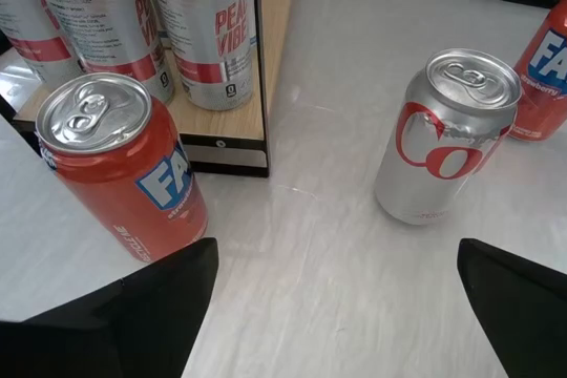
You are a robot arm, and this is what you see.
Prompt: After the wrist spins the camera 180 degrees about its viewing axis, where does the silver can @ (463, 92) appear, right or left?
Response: left

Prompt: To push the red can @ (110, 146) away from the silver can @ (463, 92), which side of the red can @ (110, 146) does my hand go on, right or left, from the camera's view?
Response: right

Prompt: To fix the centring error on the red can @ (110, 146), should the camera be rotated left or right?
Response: left

